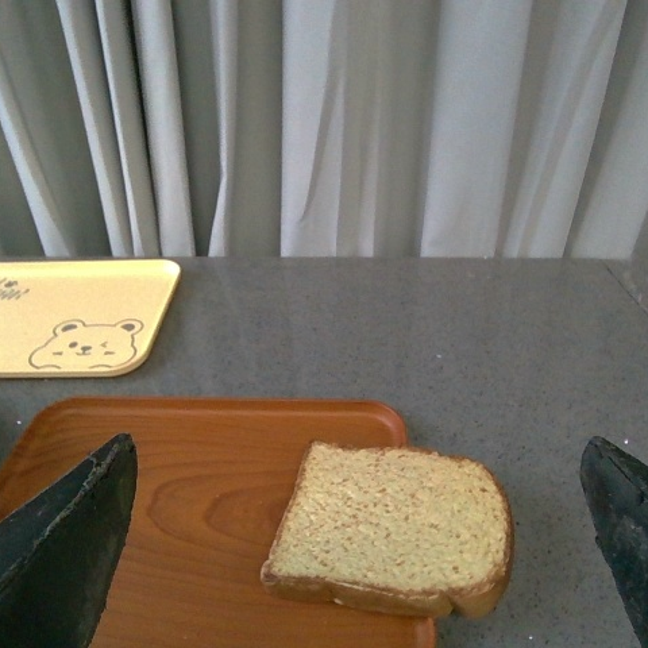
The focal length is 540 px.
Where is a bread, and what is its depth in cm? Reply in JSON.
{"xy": [390, 529], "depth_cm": 33.2}
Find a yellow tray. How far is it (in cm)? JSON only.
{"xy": [31, 317], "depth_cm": 59.4}
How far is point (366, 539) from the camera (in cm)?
33.0
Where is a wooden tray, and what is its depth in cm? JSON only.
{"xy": [220, 459], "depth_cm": 41.6}
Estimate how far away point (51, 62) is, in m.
0.61
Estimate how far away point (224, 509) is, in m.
0.38
